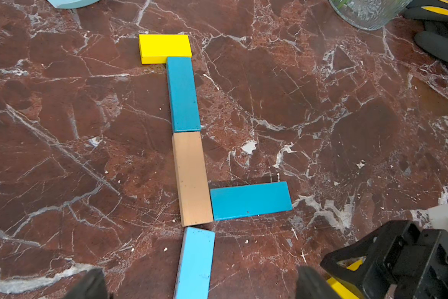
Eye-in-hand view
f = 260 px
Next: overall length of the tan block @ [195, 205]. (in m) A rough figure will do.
0.09 m

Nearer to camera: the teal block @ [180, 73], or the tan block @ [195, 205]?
the tan block

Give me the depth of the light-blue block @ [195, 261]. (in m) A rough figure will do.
0.24 m

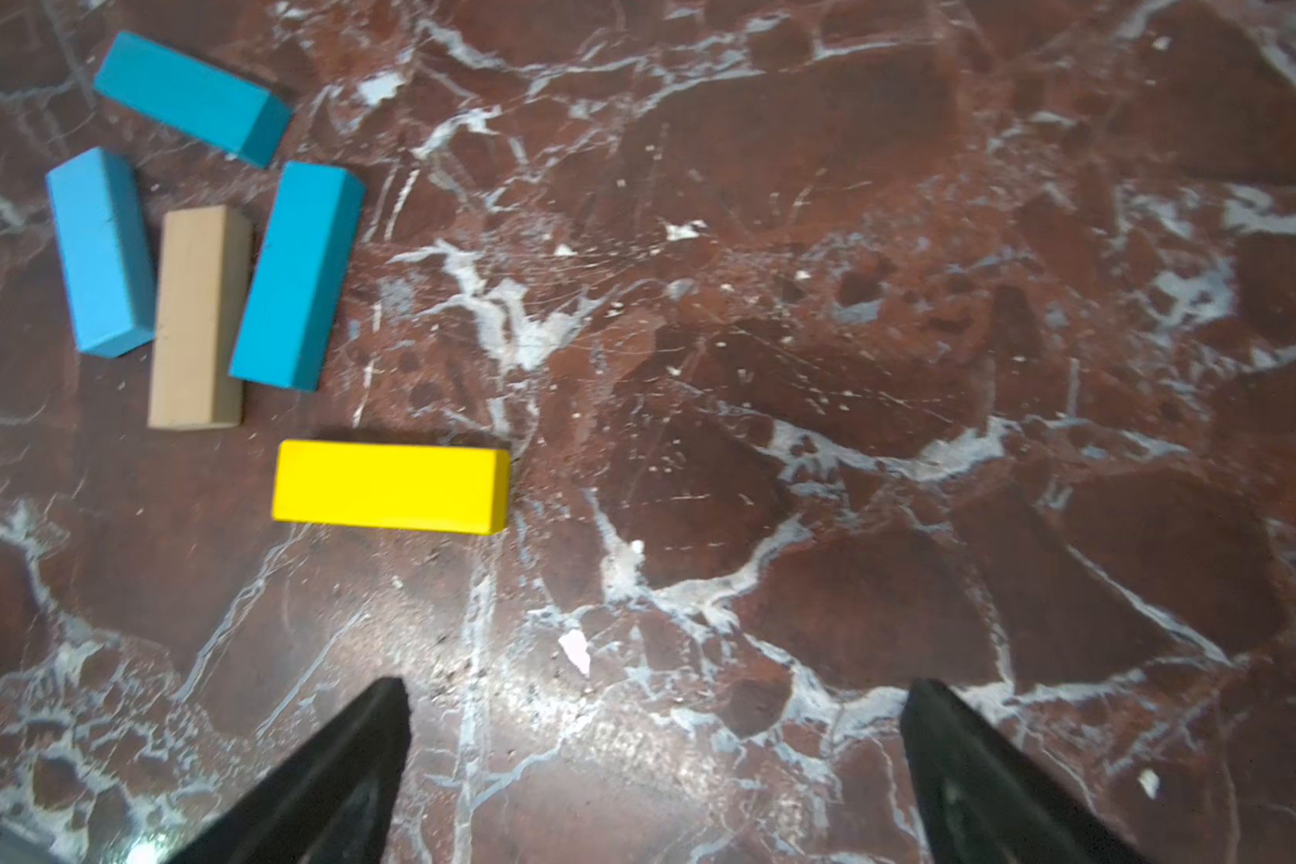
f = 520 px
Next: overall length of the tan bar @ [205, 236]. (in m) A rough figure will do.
0.09 m

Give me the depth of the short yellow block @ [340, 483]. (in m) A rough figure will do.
0.21 m

